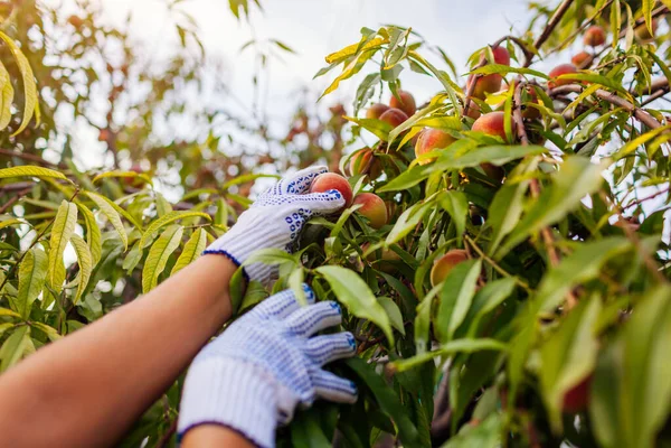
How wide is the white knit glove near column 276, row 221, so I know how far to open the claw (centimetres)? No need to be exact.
9 cm
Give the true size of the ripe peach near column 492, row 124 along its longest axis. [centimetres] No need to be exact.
6 cm
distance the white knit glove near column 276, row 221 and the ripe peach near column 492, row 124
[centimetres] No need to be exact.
34 cm
